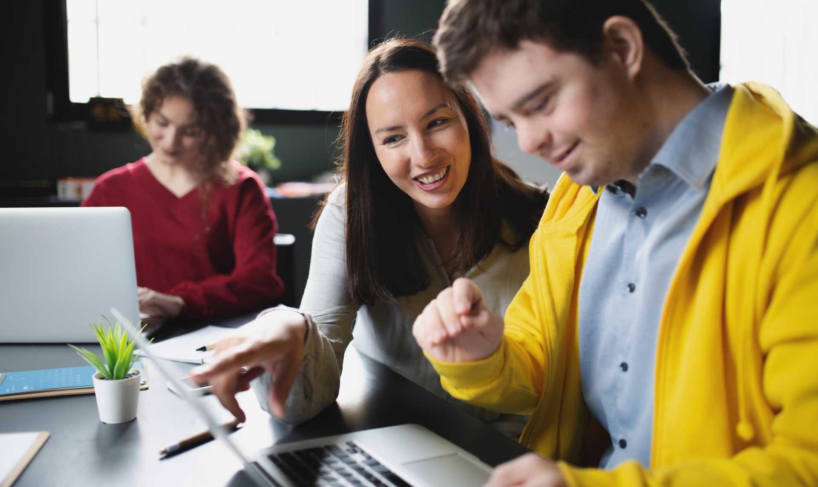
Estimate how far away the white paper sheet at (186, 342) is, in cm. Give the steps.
Opposite edges: (151, 352), (232, 329)
Real size ~ 18.4 cm
Size in the image = sqrt((232 - 151)**2 + (352 - 329)**2) = 84 px
Focal length ~ 670 px
Depth = focal length * real size / size in the image = 670 * 18.4 / 84 = 146.8 cm
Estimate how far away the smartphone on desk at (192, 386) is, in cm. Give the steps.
Opposite edges: (166, 385), (211, 387)
Real size ~ 7.9 cm
Size in the image = sqrt((211 - 166)**2 + (387 - 385)**2) = 45 px
Depth = focal length * real size / size in the image = 670 * 7.9 / 45 = 117.6 cm
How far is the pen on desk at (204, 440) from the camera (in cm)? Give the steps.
Opposite edges: (159, 455), (239, 422)
Real size ~ 12.4 cm
Size in the image = sqrt((239 - 159)**2 + (455 - 422)**2) = 87 px
Depth = focal length * real size / size in the image = 670 * 12.4 / 87 = 95.5 cm
